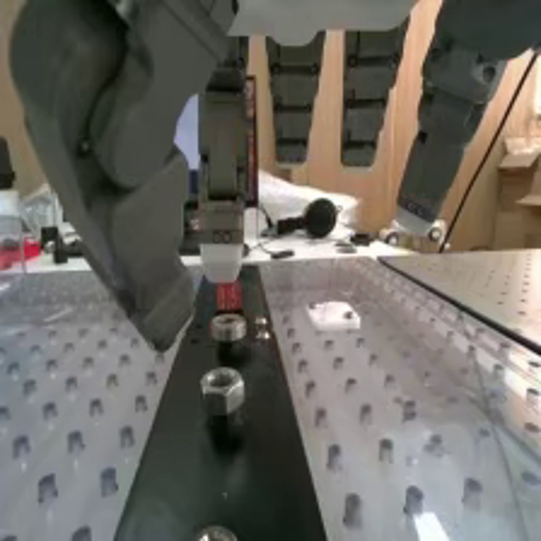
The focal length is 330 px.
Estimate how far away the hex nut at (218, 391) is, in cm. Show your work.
Actual span ≈ 1.8 cm
Edges: (201, 391), (242, 391)
Span in pixels = 242 − 201 = 41 px
Depth = focal length × actual span / span in pixels = 330 × 1.8 / 41 = 14.5 cm
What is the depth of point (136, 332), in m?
0.27
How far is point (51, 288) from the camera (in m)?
0.40
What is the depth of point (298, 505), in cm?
11.7
